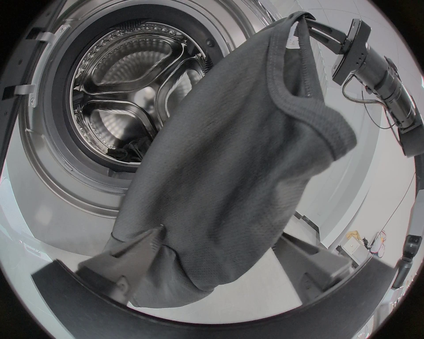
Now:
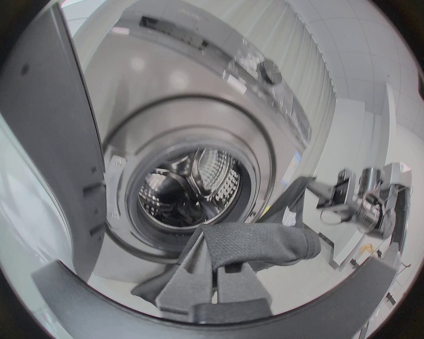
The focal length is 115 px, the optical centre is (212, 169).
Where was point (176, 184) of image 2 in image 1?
[138, 124]
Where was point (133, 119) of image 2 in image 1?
out of view
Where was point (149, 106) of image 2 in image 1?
out of view
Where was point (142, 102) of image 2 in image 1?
out of view
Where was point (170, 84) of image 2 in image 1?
out of view
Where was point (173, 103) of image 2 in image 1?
out of view
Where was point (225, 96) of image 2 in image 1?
out of view
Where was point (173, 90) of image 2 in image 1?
out of view
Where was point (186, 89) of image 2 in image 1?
out of view
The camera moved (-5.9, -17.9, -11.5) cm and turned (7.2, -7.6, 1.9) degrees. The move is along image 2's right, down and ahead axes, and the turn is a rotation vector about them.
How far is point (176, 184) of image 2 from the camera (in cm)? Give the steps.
In image 1: (138, 124)
Lens distortion: too large to triangulate
Depth by eye ≈ 52.7 cm
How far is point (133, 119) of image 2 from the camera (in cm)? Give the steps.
In image 1: out of view, so can't triangulate
Depth by eye ≈ 14.0 cm
